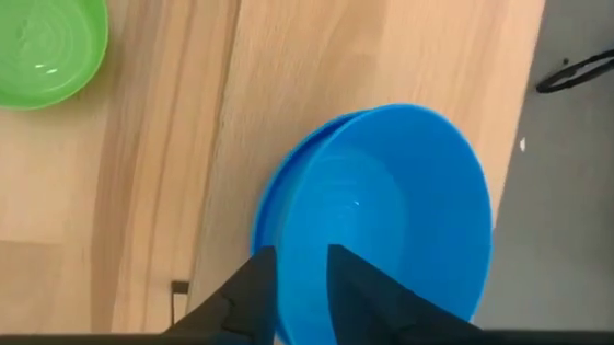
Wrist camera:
In my own camera frame, to point at the green bowl at (14, 50) I have to go up.
The distance from the fingertips to the blue bowl at (377, 190) is 95 millimeters.
To be in line with the green bowl at (14, 50), the fingertips should slide 202 millimeters to the left.
